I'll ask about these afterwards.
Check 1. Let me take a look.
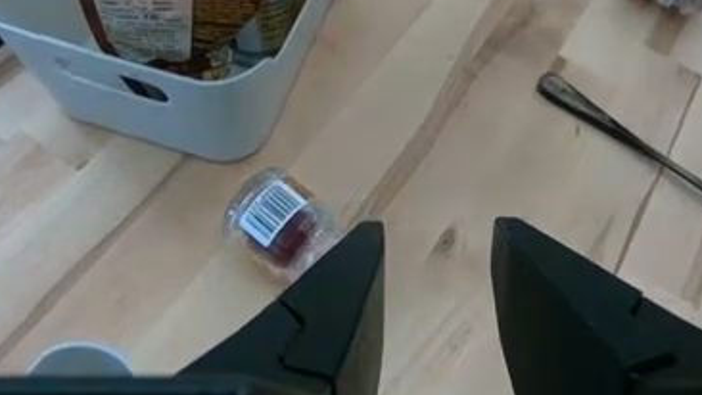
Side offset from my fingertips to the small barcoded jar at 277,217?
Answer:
5.8 centimeters left
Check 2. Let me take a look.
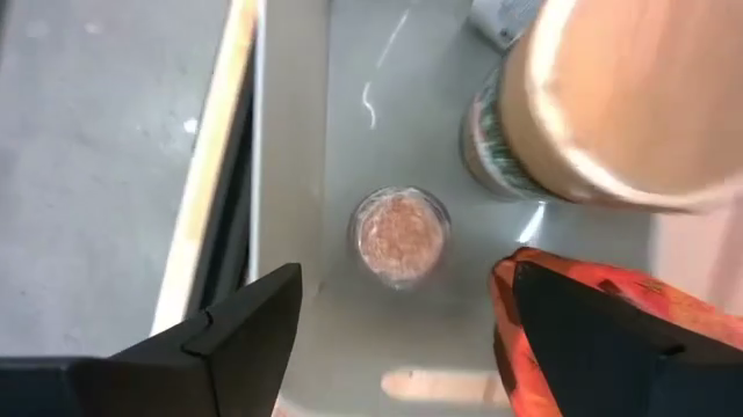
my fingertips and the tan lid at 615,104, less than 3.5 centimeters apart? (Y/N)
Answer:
N
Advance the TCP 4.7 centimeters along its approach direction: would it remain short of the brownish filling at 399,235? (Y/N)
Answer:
Y
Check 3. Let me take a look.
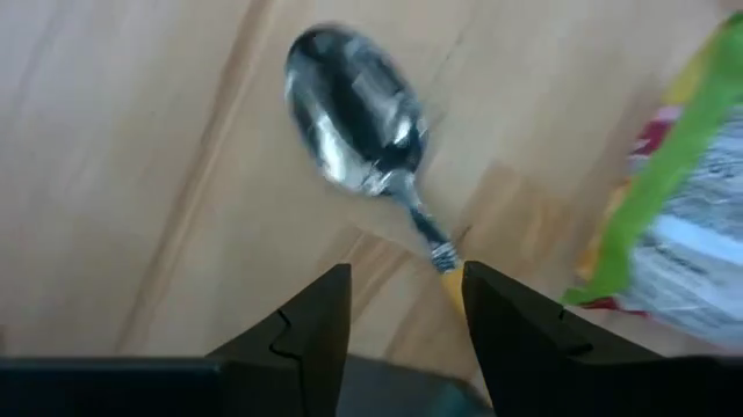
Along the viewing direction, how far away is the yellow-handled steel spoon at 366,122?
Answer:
12.0 centimeters
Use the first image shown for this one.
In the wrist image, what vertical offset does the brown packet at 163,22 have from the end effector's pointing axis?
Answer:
0.9 centimeters up
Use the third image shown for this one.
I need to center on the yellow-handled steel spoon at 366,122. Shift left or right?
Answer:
left
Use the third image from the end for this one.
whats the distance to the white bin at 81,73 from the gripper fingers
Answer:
23.5 centimeters
